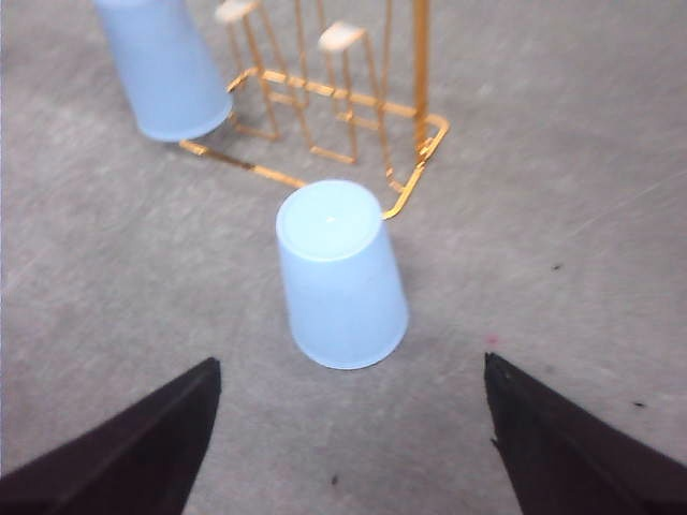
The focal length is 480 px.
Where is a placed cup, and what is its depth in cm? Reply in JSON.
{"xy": [347, 306], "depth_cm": 26.7}
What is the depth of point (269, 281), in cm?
36.3
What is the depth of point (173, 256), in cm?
38.5
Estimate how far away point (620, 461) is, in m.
0.077
